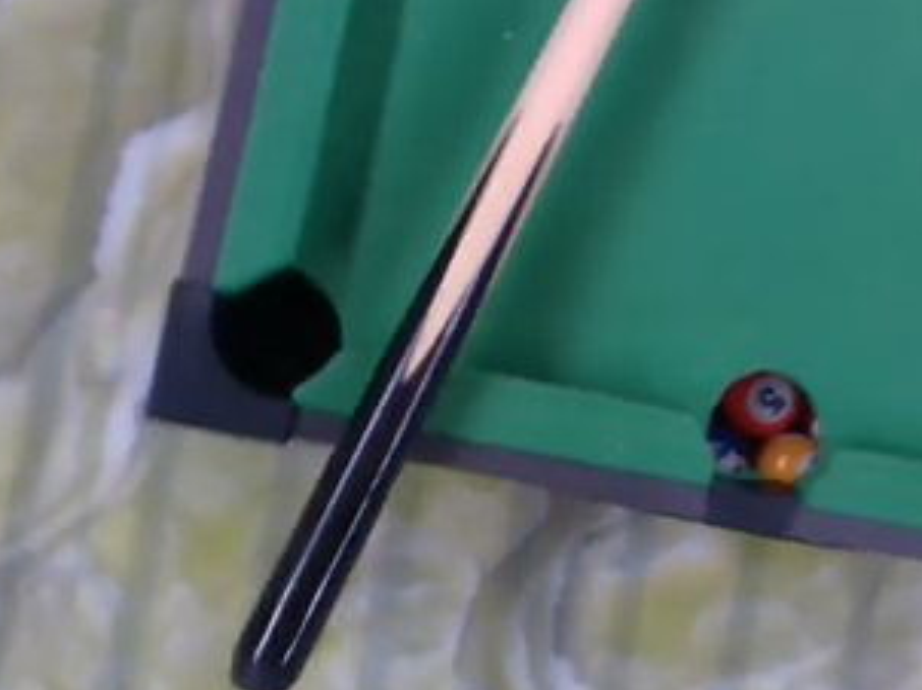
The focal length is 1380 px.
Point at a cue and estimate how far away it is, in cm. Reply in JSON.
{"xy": [355, 483], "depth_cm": 36.6}
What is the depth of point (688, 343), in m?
0.408
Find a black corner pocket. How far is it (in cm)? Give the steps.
Pixel: (273, 319)
Edges: (258, 282), (297, 385)
Apparent size = sqrt((297 - 258)**2 + (385 - 282)**2) = 110 px
Actual size ~ 3.1 cm
Depth = focal length * actual size / apparent size = 1380 * 3.1 / 110 = 38.9 cm
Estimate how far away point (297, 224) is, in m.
0.380
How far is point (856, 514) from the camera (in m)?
0.396
